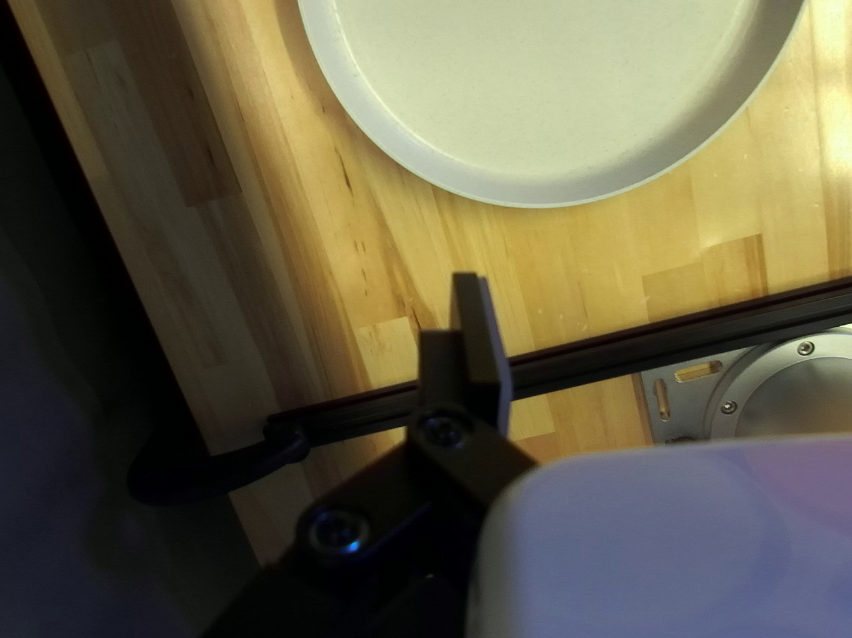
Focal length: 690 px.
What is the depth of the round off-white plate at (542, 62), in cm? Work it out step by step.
Physical size: about 22.3 cm
Opposite edges: (323, 71), (768, 71)
Apparent size = 768 - 323 = 445 px
Distance = focal length * physical size / apparent size = 690 * 22.3 / 445 = 34.6 cm
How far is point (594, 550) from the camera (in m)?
0.068
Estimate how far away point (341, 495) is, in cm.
9.9
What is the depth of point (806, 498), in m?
0.072
